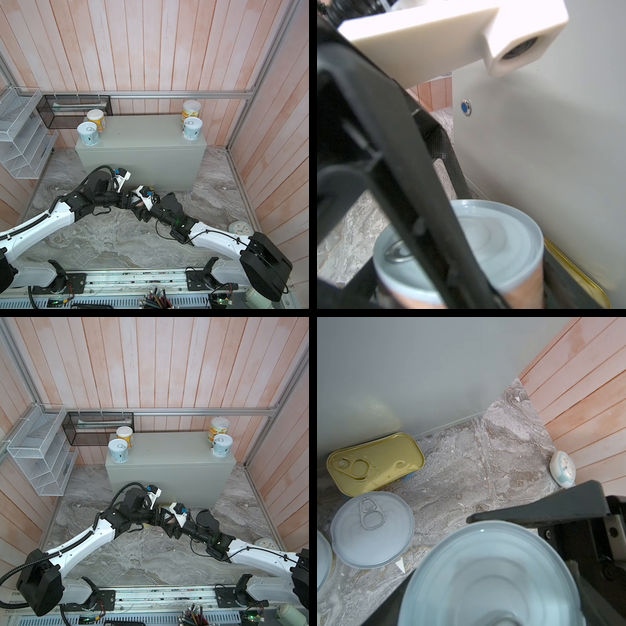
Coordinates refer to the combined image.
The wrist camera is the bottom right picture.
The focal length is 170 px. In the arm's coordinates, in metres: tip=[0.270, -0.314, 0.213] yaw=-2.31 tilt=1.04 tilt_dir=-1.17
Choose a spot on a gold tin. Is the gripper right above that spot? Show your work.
Gold tin: at (375, 463)
Where the gripper would land: (490, 576)
Error right in the image ~ -0.068 m
Error up in the image ~ 0.110 m
Image right, in the arm's axes = (cos(yaw), sin(yaw)) = (cos(-2.31), sin(-2.31)) = (-0.674, -0.739)
Image up, in the arm's axes = (-sin(yaw), cos(yaw)) = (0.739, -0.674)
Move = error right * image right + error up * image up = -0.068 * (-0.674, -0.739) + 0.110 * (0.739, -0.674) = (0.127, -0.024) m
New position = tip + move = (0.270, -0.314) + (0.127, -0.024) = (0.397, -0.338) m
Length of the move = sqrt(0.127**2 + (-0.024)**2) = 0.129 m
Lined up (within 0.02 m)? 0.129 >= 0.02, so no
